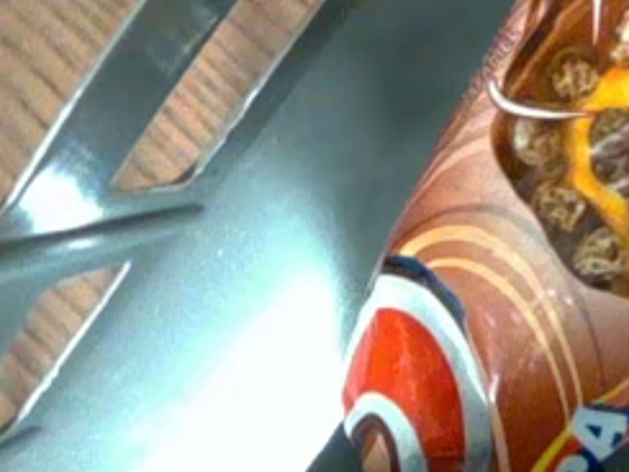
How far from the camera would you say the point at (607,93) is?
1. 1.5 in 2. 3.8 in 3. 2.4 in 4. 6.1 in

3.

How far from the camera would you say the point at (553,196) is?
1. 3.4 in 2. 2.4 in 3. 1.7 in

2.

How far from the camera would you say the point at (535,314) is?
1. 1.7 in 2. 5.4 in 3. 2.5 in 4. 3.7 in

3.

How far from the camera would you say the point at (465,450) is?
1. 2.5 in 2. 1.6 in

1.

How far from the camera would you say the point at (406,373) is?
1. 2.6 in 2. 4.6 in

1.

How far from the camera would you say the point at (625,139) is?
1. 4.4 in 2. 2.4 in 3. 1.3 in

2.

